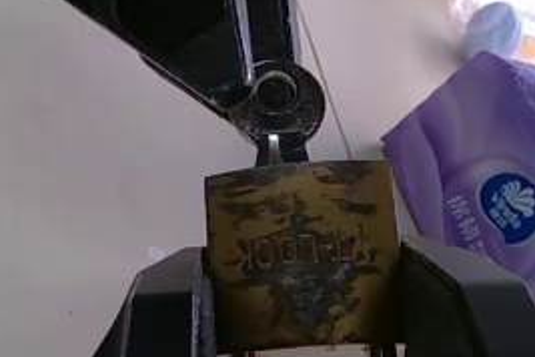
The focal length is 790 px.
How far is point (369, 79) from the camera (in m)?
0.339
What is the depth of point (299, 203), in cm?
9.8
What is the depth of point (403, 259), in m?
0.098
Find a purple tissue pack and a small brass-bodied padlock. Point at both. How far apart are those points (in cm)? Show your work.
Purple tissue pack: pixel (517, 171), depth ≈ 26.5 cm
Small brass-bodied padlock: pixel (303, 237), depth ≈ 9.6 cm
Difference in the image plane ≈ 9.6 cm
Depth difference = 26.5 − 9.6 = 16.9 cm
Distance = √(difference in the image plane² + depth difference²) = √(9.6² + 16.9²) = 19.4 cm
